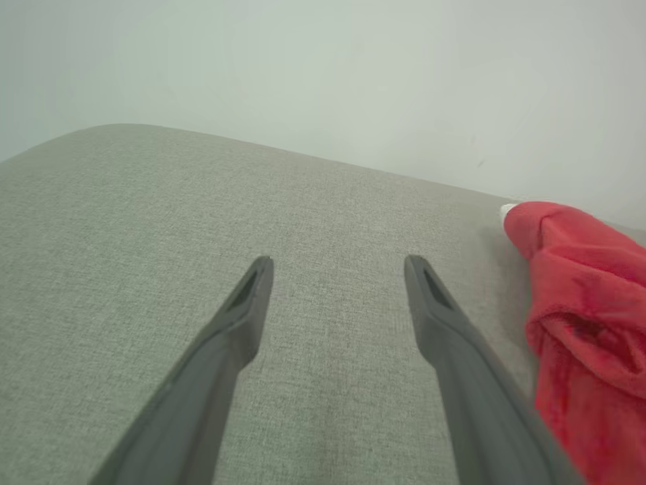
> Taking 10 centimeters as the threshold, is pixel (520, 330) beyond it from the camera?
Yes
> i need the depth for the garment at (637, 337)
About 16.9 centimeters
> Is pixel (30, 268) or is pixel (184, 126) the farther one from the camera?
Pixel (184, 126)
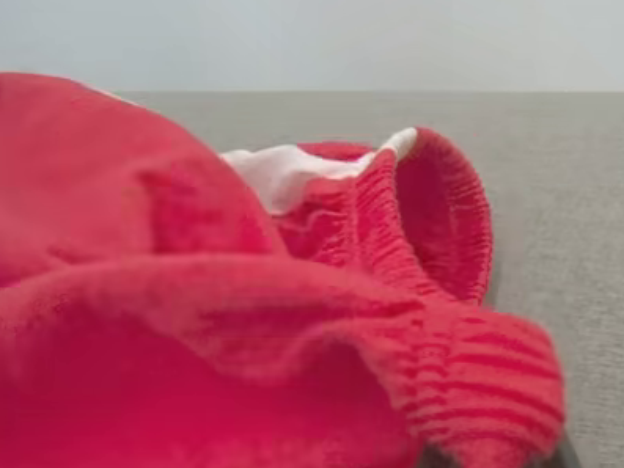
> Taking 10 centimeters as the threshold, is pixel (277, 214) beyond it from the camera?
Yes
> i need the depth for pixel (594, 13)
About 53.5 centimeters
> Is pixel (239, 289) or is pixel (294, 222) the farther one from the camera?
Pixel (294, 222)
